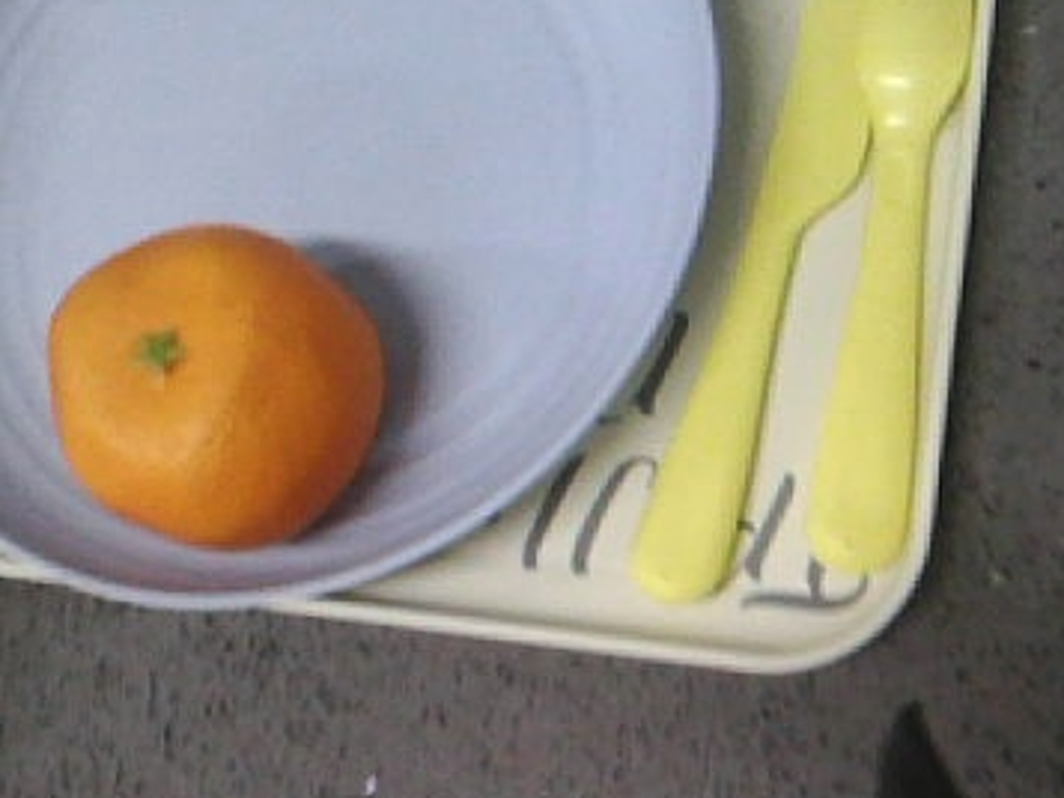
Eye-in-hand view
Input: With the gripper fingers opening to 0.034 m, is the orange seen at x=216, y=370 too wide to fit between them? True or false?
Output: True
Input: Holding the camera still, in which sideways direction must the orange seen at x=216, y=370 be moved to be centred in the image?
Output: Right
